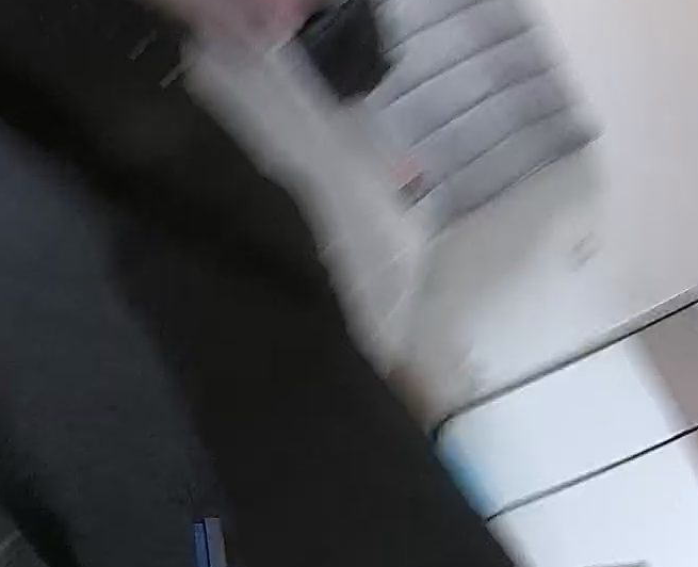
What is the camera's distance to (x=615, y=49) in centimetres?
215.7

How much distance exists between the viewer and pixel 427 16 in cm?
214.1

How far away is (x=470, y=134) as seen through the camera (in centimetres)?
219.8

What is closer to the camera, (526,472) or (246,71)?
(246,71)

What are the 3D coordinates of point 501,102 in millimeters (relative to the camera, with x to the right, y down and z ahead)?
(550, -621, 2186)

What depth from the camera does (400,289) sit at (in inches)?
51.43

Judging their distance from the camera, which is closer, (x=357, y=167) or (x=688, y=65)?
(x=357, y=167)

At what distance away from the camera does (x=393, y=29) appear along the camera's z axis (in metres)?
2.150

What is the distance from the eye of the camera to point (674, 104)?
2170 mm

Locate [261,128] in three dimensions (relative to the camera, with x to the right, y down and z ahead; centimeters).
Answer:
(-12.9, -24.5, 101.2)

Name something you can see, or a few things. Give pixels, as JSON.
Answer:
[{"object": "black garment", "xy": [63, 277]}]

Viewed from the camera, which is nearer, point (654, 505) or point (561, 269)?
point (654, 505)

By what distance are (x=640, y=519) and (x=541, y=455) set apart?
0.561m

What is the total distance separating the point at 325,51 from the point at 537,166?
94.0 centimetres

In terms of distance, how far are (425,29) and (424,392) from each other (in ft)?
4.565

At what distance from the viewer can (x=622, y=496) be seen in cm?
159.0

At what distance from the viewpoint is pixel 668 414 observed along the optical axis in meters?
1.787

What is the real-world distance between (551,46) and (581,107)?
23.4 centimetres
